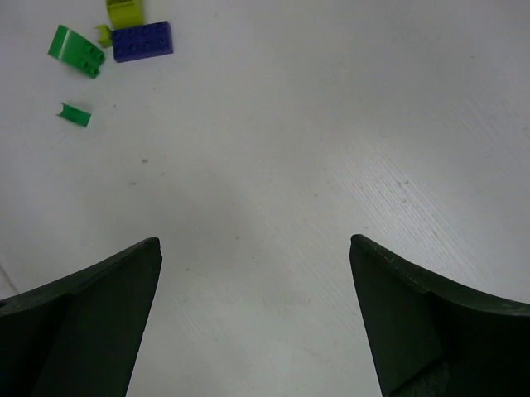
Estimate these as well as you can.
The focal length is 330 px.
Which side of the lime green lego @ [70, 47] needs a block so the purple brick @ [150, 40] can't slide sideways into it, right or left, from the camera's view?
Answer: right
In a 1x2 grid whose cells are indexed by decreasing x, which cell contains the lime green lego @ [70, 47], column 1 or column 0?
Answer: column 1
